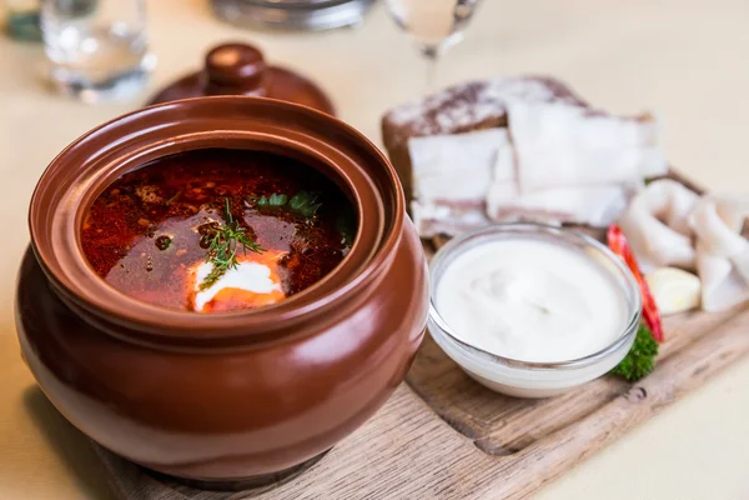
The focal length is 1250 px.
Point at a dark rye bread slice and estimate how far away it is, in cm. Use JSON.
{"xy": [462, 114], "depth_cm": 62.5}
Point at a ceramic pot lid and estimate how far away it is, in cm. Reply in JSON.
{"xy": [245, 80], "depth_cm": 61.3}
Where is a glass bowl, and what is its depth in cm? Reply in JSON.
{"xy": [521, 369], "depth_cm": 50.7}
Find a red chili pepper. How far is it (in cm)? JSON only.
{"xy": [643, 285], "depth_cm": 57.4}
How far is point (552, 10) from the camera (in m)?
0.82
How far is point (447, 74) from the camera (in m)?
0.75
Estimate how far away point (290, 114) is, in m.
0.49
